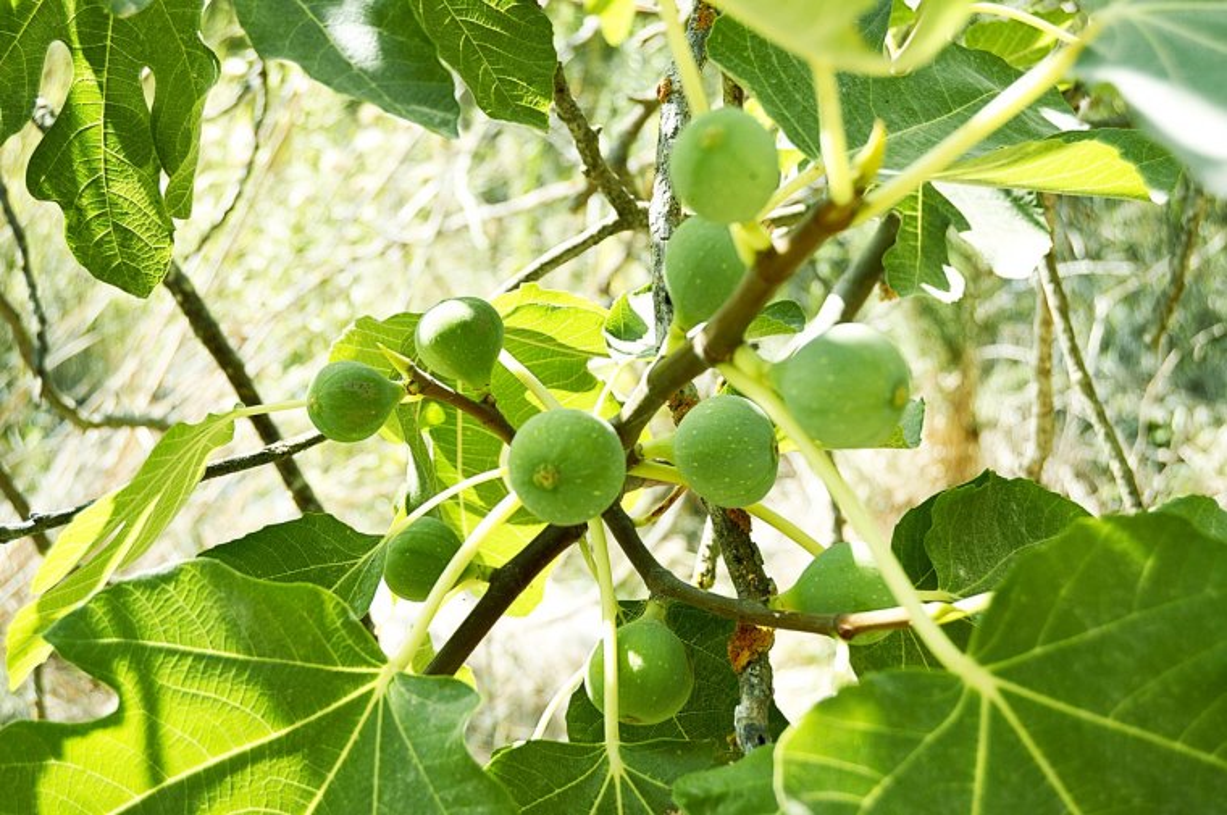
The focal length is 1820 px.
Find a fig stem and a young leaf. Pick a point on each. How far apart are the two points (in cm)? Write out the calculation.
Fig stem: at (856, 520), depth ≈ 46.2 cm
Young leaf: at (310, 557), depth ≈ 63.5 cm
Offset in the image plane ≈ 16.9 cm
Depth offset = 63.5 - 46.2 = 17.3 cm
Straight-line distance = √(offset in the image plane² + depth offset²) = √(16.9² + 17.3²) = 24.2 cm
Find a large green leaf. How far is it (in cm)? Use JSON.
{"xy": [112, 538], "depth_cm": 66.2}
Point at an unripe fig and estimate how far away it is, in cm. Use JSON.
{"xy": [845, 386], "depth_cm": 45.5}
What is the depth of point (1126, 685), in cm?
44.7
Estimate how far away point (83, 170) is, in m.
0.65
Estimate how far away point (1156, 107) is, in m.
0.40
